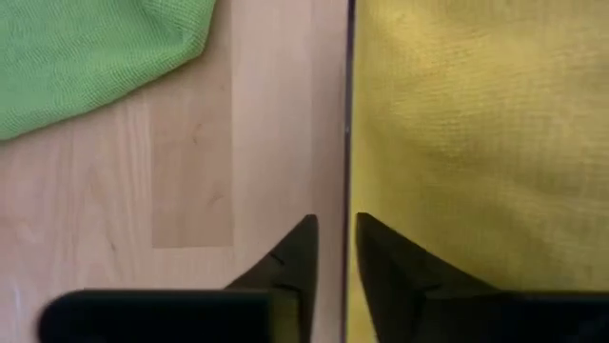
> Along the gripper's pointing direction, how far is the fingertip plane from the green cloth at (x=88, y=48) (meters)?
0.097
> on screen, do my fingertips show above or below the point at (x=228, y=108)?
below
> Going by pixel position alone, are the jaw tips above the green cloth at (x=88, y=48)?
no
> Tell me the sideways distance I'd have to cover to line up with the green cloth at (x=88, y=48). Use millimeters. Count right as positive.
-138
